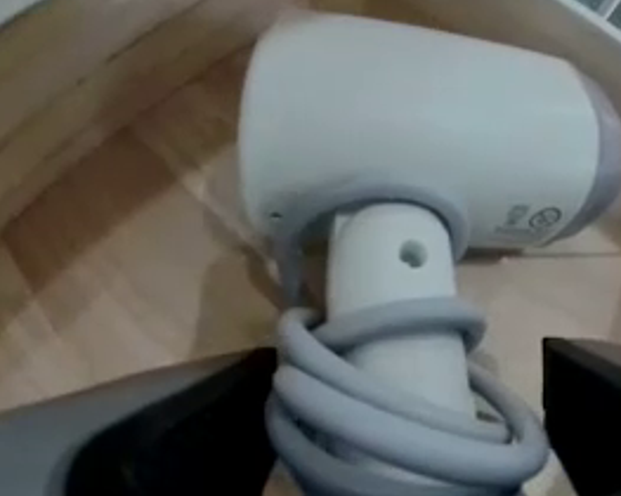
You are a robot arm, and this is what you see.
1. Need depth of the point at (x=324, y=400) from the camera.
0.076 metres
2. Give me the range from the camera to the hair dryer @ (x=430, y=147).
0.091 metres
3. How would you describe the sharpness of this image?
The image is somewhat soft and blurry, with little fine detail visible.
4. The point at (x=617, y=218) or the point at (x=383, y=161), farther from camera?
the point at (x=617, y=218)
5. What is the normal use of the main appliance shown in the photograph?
It is normally used to dry hair by blowing air.
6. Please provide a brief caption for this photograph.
A white hair dryer with a grey cord wrapped around its handle lies on a light wooden surface.
7. How much is the distance from the hair dryer @ (x=430, y=147) to the point at (x=383, y=161)?
0.014 metres
